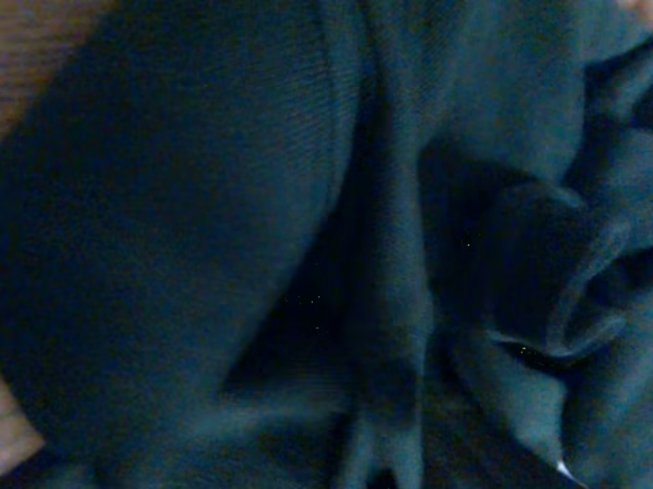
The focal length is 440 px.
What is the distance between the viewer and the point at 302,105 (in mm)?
83

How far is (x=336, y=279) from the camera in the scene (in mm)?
100

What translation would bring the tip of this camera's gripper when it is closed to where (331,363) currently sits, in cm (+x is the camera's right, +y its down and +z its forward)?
(1.1, -0.8, 0.3)

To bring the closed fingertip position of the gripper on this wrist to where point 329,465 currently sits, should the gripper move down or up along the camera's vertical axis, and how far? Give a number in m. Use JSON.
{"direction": "down", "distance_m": 0.019}

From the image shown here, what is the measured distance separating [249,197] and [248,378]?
0.038 m

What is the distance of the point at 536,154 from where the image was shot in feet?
0.462

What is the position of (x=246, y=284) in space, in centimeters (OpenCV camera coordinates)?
(-1.6, 0.8, 8.5)

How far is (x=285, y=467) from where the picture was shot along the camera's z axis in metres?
0.103

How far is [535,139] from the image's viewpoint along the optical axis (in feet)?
0.461

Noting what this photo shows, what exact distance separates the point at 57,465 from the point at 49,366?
0.021 meters

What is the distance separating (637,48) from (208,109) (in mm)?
186

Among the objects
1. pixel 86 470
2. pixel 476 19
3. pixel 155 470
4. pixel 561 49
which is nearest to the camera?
pixel 86 470

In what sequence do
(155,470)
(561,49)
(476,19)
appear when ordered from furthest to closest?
1. (561,49)
2. (476,19)
3. (155,470)

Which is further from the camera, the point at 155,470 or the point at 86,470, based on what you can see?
the point at 155,470

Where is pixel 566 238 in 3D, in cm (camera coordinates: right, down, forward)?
(6.0, -0.2, 11.7)

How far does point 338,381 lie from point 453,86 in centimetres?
8.0

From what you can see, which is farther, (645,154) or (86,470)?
(645,154)

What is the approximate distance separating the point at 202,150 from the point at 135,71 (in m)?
0.017

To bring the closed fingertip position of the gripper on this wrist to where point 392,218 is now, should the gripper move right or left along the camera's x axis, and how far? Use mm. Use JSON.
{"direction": "right", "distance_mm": 24}

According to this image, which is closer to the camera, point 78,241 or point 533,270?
point 78,241

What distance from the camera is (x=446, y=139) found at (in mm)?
122

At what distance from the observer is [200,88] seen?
0.075 meters

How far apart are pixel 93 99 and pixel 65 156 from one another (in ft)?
0.035

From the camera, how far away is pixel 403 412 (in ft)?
0.330

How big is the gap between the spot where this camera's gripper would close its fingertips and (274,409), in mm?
3

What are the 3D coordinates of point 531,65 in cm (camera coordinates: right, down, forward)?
(6.2, -5.4, 14.0)

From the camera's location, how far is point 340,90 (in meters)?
0.088
